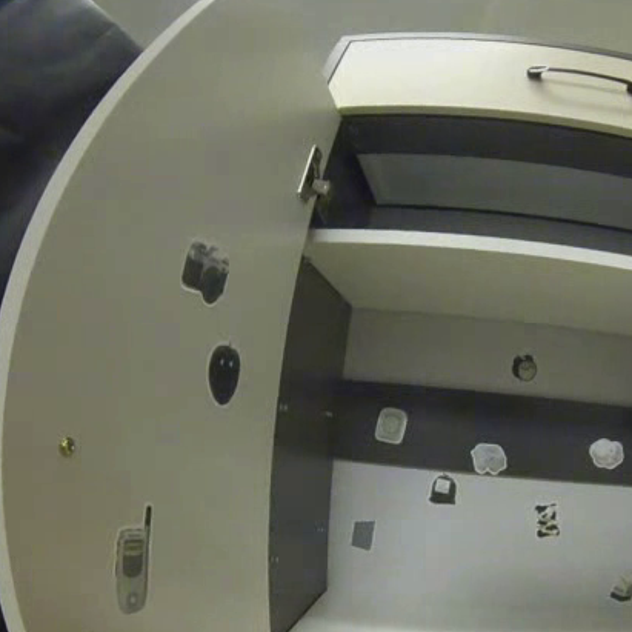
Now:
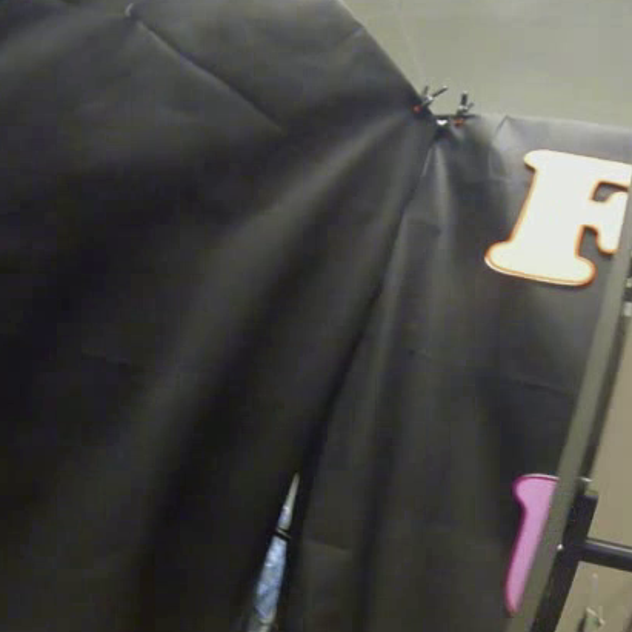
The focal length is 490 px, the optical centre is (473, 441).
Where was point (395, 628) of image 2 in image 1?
hidden
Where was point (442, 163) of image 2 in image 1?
hidden
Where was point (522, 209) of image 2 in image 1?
hidden
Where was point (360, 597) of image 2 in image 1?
hidden
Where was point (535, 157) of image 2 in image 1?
hidden
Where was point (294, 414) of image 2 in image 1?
hidden
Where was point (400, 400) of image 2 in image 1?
hidden
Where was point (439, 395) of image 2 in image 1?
hidden
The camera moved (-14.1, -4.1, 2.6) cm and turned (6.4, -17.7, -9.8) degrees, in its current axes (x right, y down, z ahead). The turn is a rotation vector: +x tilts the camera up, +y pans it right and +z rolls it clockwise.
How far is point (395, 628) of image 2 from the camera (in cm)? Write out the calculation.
Same point in image 1: hidden, so can't triangulate
Depth by eye ≈ 75.6 cm
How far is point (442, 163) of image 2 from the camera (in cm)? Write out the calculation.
Same point in image 1: hidden, so can't triangulate
Depth by eye ≈ 84.0 cm
